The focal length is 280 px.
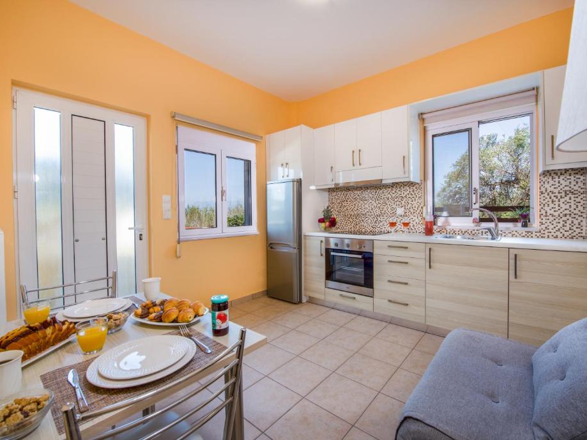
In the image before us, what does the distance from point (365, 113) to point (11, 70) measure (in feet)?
11.5

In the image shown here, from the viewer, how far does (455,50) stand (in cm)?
305

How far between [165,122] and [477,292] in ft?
11.5

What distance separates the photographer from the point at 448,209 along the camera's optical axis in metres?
3.26

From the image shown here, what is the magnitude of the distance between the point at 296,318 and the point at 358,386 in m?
1.30

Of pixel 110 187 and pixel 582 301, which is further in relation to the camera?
pixel 110 187

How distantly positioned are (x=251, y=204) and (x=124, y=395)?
3.26 metres

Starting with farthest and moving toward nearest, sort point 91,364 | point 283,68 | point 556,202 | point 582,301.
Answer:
point 283,68, point 556,202, point 582,301, point 91,364

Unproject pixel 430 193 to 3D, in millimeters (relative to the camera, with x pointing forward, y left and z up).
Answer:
(3373, -1683, 329)

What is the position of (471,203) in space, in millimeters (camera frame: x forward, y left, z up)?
(3105, -2014, 188)

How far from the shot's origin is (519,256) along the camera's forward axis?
2.26 metres

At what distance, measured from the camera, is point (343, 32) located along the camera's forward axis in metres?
2.83

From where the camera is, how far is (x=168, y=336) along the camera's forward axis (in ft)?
3.41

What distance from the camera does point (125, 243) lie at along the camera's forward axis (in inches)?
110

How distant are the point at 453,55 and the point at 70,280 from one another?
14.7 feet

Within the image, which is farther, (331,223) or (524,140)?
(331,223)

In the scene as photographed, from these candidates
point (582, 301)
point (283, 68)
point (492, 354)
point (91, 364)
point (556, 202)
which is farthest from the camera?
point (283, 68)

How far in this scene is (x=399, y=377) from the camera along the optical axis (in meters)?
2.05

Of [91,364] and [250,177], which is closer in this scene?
[91,364]

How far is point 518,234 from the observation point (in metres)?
2.78

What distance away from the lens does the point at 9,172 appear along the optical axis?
6.98 feet

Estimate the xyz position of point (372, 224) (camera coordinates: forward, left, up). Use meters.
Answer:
(3.76, -1.08, -0.06)

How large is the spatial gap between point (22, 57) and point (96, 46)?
0.57 metres
